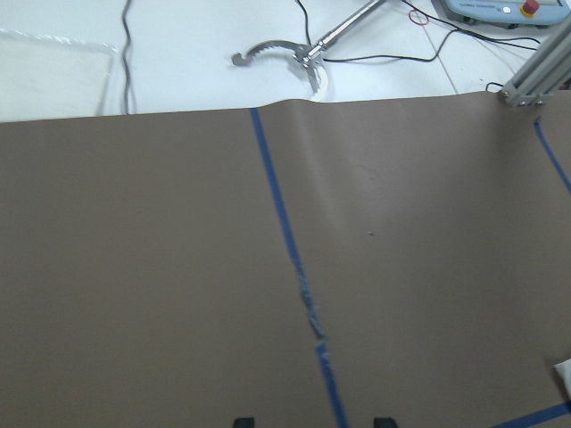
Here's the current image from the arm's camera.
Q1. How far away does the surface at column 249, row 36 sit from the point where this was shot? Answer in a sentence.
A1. The camera sees the surface at column 249, row 36 at a depth of 71.1 cm.

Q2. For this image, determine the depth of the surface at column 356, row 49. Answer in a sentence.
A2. Measured from the camera, the surface at column 356, row 49 is 74.8 cm away.

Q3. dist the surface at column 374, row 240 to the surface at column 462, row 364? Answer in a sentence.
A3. Measured in 3D, the distance from the surface at column 374, row 240 to the surface at column 462, row 364 is 15.3 cm.

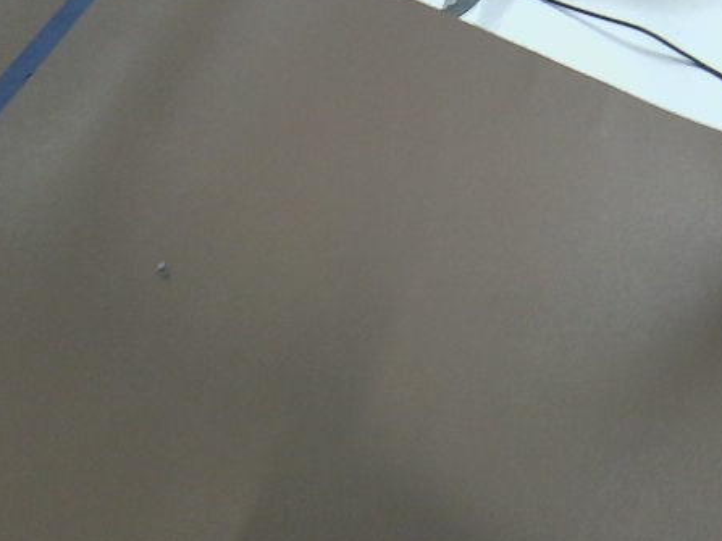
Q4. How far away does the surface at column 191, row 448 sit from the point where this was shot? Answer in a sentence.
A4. The camera sees the surface at column 191, row 448 at a depth of 26.2 cm.

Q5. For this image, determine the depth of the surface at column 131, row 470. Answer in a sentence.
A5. Measured from the camera, the surface at column 131, row 470 is 25.6 cm away.

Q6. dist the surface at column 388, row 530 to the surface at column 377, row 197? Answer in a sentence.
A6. Measured in 3D, the distance from the surface at column 388, row 530 to the surface at column 377, row 197 is 13.6 cm.

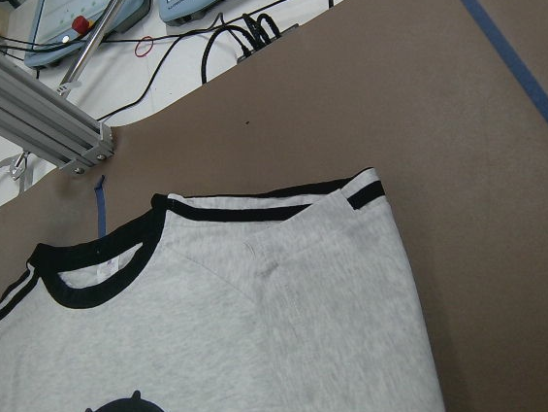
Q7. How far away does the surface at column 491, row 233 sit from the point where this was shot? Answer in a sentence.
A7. The camera sees the surface at column 491, row 233 at a depth of 29.5 cm.

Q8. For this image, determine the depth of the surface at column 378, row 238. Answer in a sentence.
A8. Measured from the camera, the surface at column 378, row 238 is 31.5 cm away.

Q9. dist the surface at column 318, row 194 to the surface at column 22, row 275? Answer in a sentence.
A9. Measured in 3D, the distance from the surface at column 318, row 194 to the surface at column 22, row 275 is 34.9 cm.

